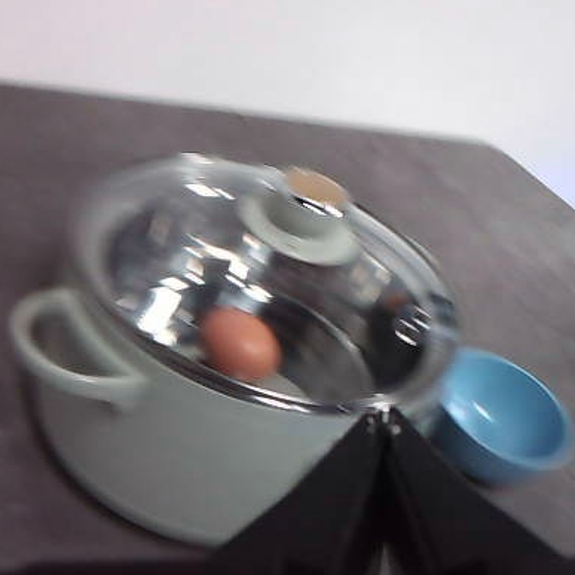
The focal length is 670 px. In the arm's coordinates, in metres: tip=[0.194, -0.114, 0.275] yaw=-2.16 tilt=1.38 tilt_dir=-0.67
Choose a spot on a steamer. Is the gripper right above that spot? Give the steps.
Steamer: pixel (180, 428)
Spot straight below the gripper: below the picture
Offset right in the picture: about -0.040 m
Offset up in the picture: about 0.142 m
Picture right, in the arm's axes = (cos(yaw), sin(yaw)) = (cos(-2.16), sin(-2.16)) = (-0.556, -0.831)
Picture up, in the arm's axes = (-sin(yaw), cos(yaw)) = (0.831, -0.556)
Move = offset right * picture right + offset up * picture up = -0.040 * (-0.556, -0.831) + 0.142 * (0.831, -0.556) = (0.140, -0.046) m
New position = tip + move = (0.194, -0.114) + (0.140, -0.046) = (0.334, -0.160) m
Length of the move = sqrt(0.140^2 + (-0.046)^2) = 0.147 m
Lined up (within 0.02 m)? 0.147 >= 0.02, so no
